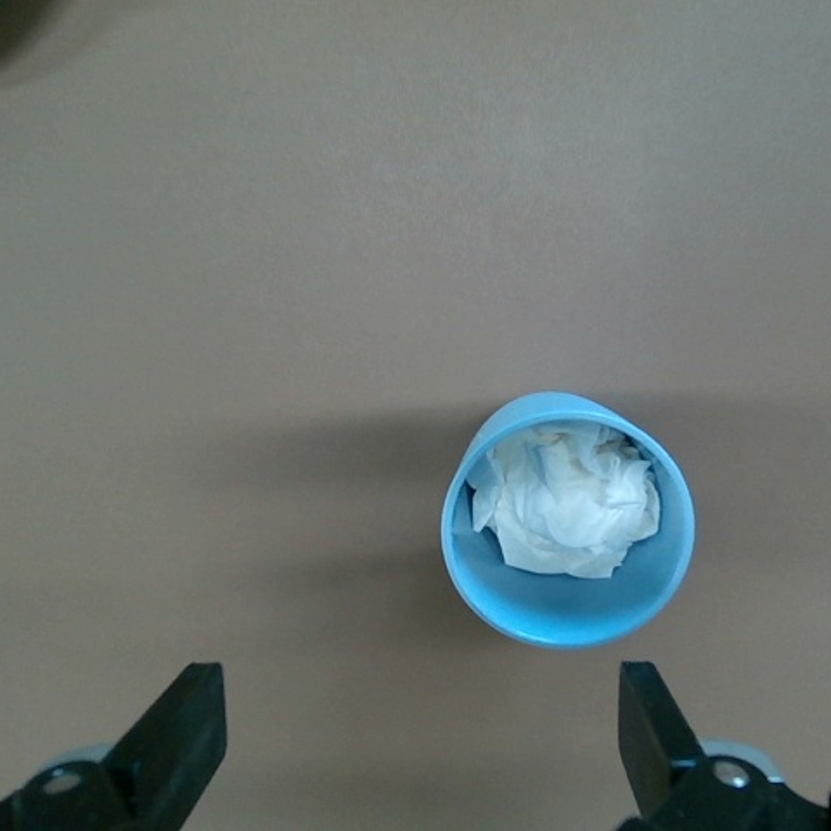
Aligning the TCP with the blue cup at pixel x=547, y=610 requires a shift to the right.
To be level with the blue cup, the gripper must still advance 2.7 inches.
